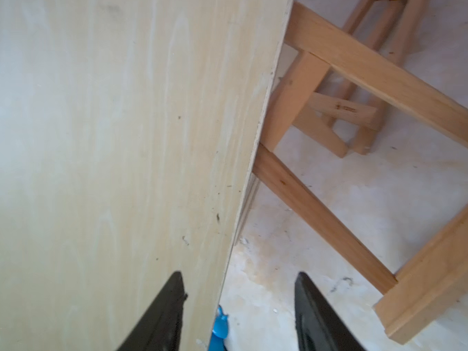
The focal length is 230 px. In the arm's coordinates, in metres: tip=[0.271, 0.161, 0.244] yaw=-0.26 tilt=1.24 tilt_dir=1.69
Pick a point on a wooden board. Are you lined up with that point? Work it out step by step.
Wooden board: pixel (87, 68)
Where the gripper would land if lowered straight down: (394, 312)
Offset right in the picture ≈ -0.026 m
Offset up in the picture ≈ 0.087 m
Picture right, in the arm's axes = (cos(yaw), sin(yaw)) = (cos(-0.26), sin(-0.26)) = (0.966, -0.257)
Picture up, in the arm's axes = (-sin(yaw), cos(yaw)) = (0.257, 0.966)
Move = offset right × picture right + offset up × picture up = -0.026 × (0.966, -0.257) + 0.087 × (0.257, 0.966) = (-0.003, 0.091) m
Target = tip + move = (0.271, 0.161) + (-0.003, 0.091) = (0.268, 0.252) m
Distance to move = √((-0.003)² + 0.091²) = 0.091 m
Lined up (within 0.02 m)? 0.091 ≥ 0.02, so no
